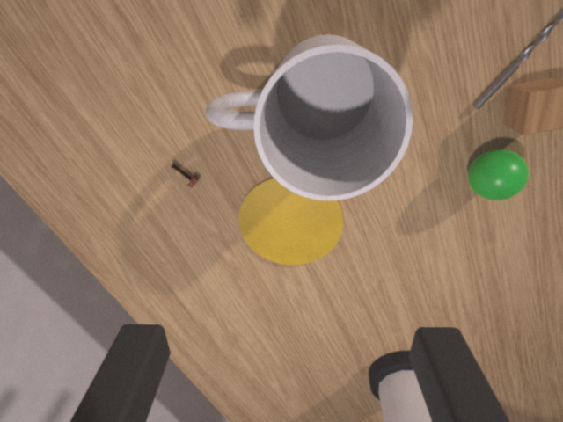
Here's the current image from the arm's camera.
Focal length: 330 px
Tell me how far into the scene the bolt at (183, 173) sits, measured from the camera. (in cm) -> 29.3 cm
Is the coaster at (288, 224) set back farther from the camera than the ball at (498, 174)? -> yes
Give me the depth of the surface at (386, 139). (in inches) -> 7.7 in
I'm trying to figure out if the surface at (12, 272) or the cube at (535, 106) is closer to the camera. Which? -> the cube at (535, 106)
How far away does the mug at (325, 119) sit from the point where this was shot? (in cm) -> 26.3 cm
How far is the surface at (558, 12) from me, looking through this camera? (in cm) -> 22.0 cm
